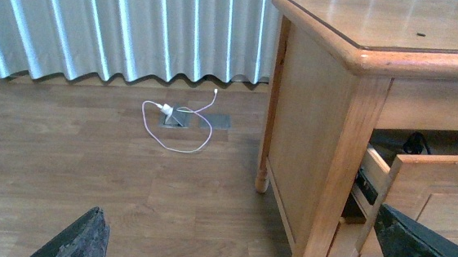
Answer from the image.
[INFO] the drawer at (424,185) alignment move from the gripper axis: Right 0.234 m and down 0.139 m.
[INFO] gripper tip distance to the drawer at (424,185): 0.348 m.
